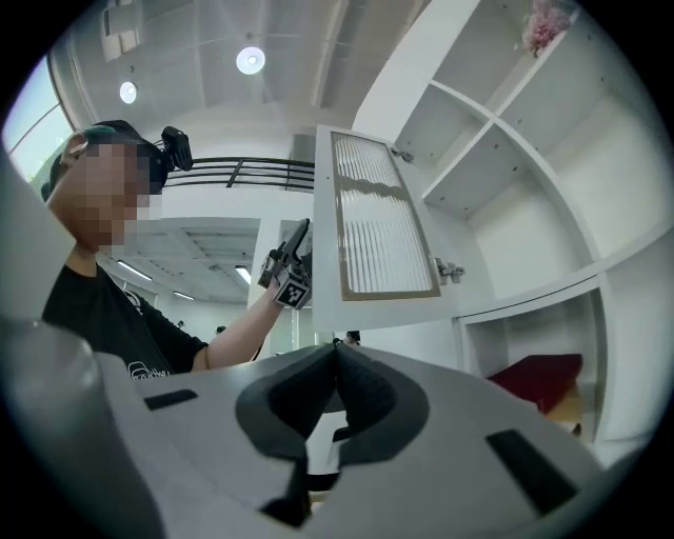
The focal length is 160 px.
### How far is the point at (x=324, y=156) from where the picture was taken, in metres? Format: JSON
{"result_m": 0.377}

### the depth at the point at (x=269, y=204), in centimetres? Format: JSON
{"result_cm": 165.0}

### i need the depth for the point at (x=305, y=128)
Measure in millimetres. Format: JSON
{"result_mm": 2711}

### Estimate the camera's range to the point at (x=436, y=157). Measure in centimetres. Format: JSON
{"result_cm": 54.4}

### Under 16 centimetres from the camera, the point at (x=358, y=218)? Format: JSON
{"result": false}

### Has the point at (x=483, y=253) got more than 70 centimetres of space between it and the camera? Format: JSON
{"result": false}

